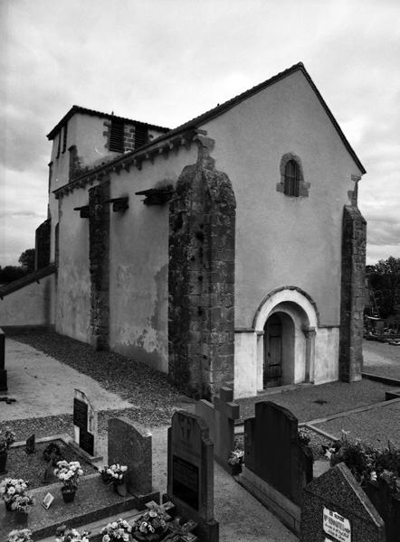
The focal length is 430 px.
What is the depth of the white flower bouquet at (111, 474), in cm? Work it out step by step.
Endpoints: (98, 471), (127, 471)
Actual size ≈ 38.9 cm
Apparent size = 127 - 98 = 29 px
Distance from the camera = focal length × actual size / apparent size = 430 × 38.9 / 29 = 576.8 cm
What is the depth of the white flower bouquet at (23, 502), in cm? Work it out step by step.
Endpoints: (11, 504), (33, 504)
Actual size ≈ 25.7 cm
Apparent size = 33 - 11 = 22 px
Distance from the camera = focal length × actual size / apparent size = 430 × 25.7 / 22 = 502.3 cm
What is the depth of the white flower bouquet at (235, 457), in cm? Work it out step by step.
Endpoints: (236, 449), (236, 464)
Actual size ≈ 25.1 cm
Apparent size = 464 - 449 = 15 px
Distance from the camera = focal length × actual size / apparent size = 430 × 25.1 / 15 = 719.5 cm
